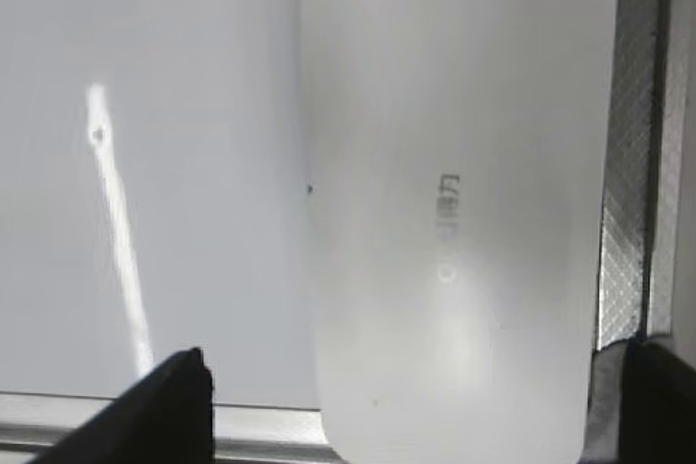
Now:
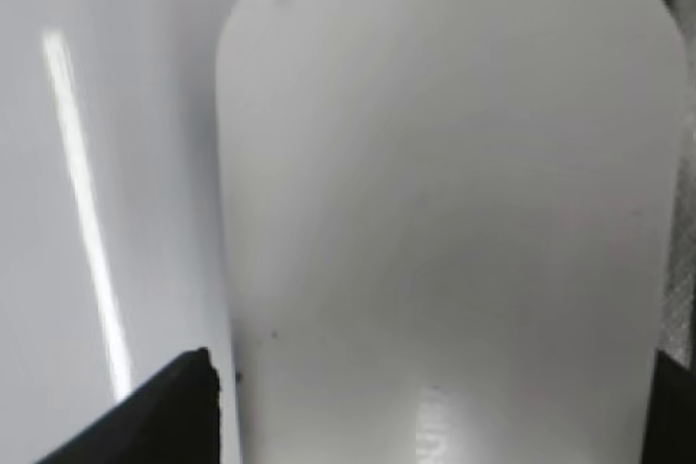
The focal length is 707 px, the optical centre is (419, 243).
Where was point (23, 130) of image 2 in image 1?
[138, 54]
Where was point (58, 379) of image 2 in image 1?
[153, 258]
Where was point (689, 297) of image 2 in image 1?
[641, 164]
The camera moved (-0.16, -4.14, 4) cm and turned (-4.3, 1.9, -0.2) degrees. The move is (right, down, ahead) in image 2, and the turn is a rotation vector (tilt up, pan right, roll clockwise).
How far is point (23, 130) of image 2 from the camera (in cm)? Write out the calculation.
Match in image 1: (138, 54)
Lens distortion: small
With the camera's turn undone = (138, 54) rotated by (4.3, -1.9, 0.2) degrees = (104, -8)
Parallax in y = -8 - 130 = -138 px
Pixels from centre = -8 - 243 = -251 px
Depth = (focal length * move down - pixels from centre * move ahead) / parallax = (707 * (-4.14) - (-251) * 4) / (-138) = (-2926.98 - (-1004)) / (-138) = -1922.98 / (-138) = 13.9 cm
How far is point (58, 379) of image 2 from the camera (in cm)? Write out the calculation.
Match in image 1: (153, 258)
Lens distortion: small
With the camera's turn undone = (153, 258) rotated by (4.3, -1.9, 0.2) degrees = (126, 204)
Parallax in y = 204 - 379 = -175 px
Pixels from centre = 204 - 243 = -39 px
Depth = (focal length * move down - pixels from centre * move ahead) / parallax = (707 * (-4.14) - (-39) * 4) / (-175) = (-2926.98 - (-156)) / (-175) = -2770.98 / (-175) = 15.8 cm
